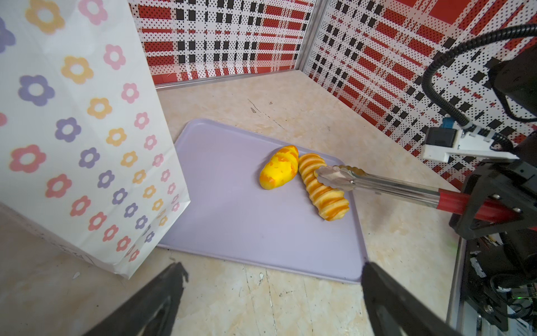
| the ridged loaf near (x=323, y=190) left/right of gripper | right |
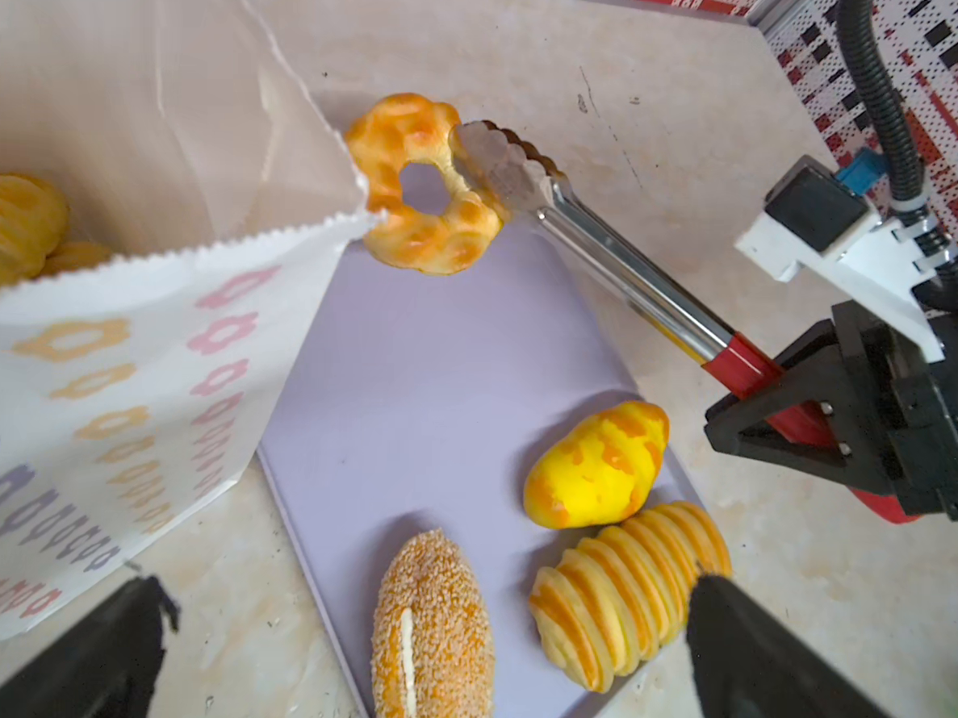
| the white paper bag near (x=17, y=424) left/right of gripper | left |
